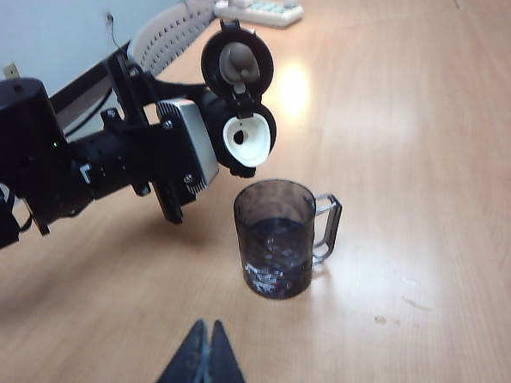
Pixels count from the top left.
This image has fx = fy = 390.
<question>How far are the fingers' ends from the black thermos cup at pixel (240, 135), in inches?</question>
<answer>Something like 9.7 in.</answer>
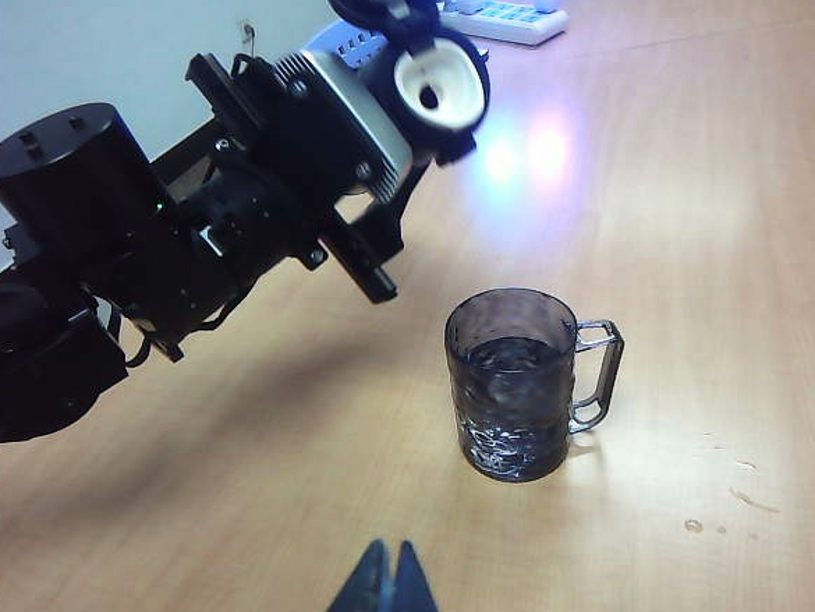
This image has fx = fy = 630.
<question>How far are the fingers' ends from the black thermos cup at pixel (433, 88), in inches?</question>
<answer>Something like 10.4 in.</answer>
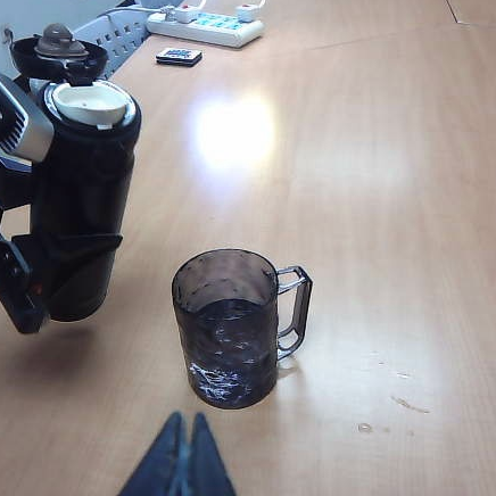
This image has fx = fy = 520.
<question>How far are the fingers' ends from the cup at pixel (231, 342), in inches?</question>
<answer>Something like 10.0 in.</answer>
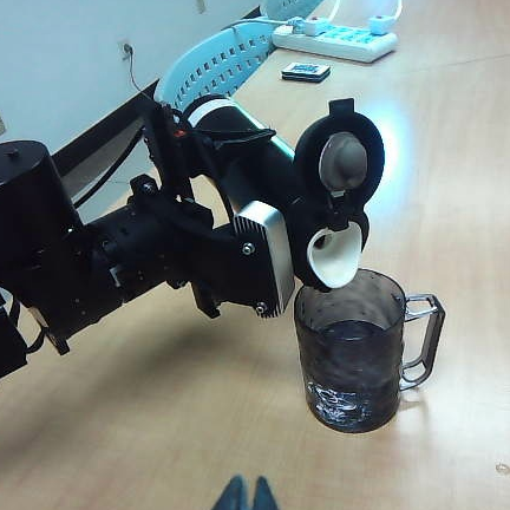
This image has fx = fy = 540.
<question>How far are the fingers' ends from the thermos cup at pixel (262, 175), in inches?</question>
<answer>Something like 10.4 in.</answer>
